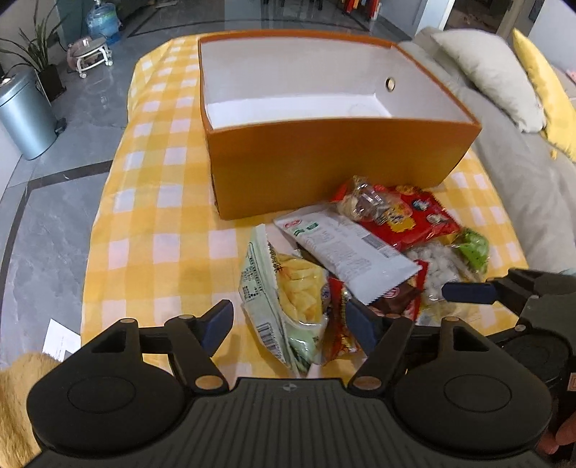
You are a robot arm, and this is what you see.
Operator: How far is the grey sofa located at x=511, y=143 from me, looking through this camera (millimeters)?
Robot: 461 mm
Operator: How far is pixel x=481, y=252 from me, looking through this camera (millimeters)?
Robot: 236 mm
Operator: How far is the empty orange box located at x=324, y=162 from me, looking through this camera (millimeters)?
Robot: 223 mm
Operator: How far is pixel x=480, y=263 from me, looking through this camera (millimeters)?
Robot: 235 mm
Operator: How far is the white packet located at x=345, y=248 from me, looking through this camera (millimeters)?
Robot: 213 mm
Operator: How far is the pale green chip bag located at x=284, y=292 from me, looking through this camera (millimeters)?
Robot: 170 mm
